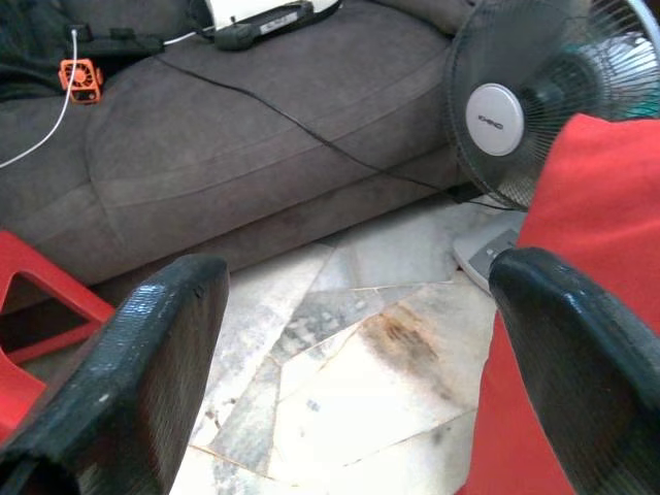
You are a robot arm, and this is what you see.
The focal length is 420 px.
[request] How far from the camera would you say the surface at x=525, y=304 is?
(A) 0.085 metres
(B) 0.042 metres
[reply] (A)
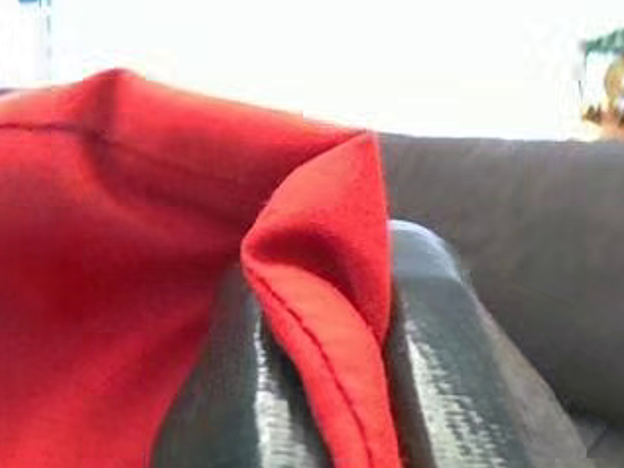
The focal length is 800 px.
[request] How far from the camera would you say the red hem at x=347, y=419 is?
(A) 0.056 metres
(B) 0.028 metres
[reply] (A)
